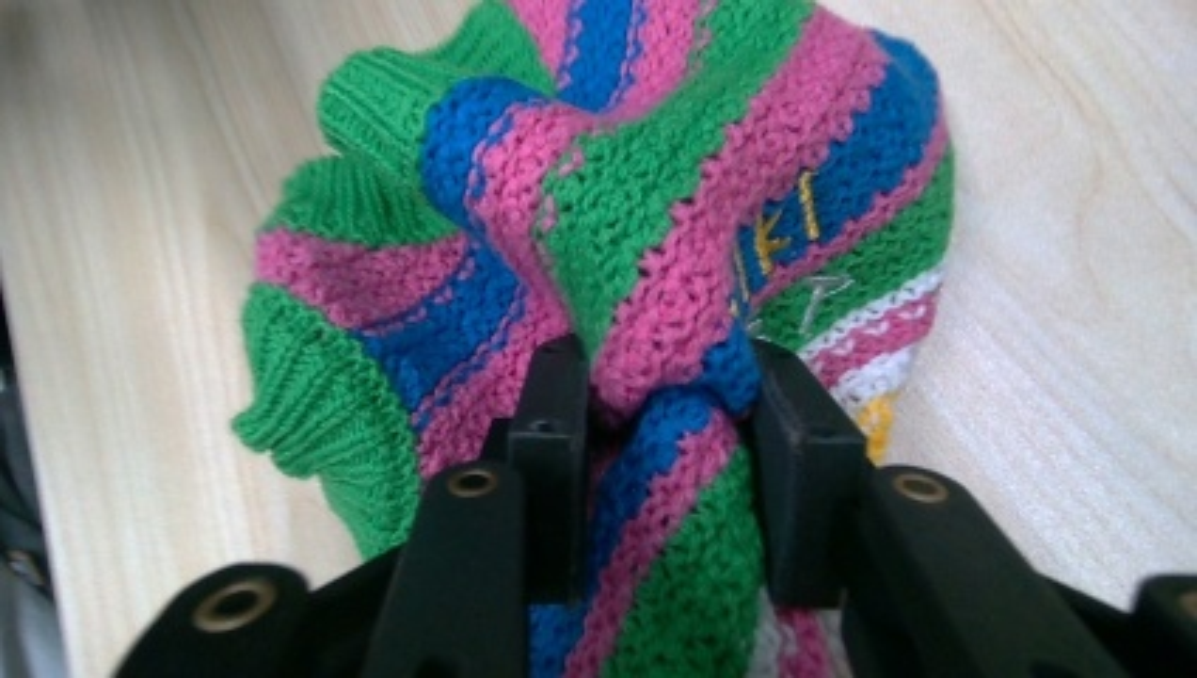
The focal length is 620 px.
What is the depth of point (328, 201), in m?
0.103
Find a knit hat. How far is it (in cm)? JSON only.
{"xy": [645, 176], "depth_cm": 7.8}
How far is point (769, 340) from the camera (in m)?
0.099
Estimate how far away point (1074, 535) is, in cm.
10.8
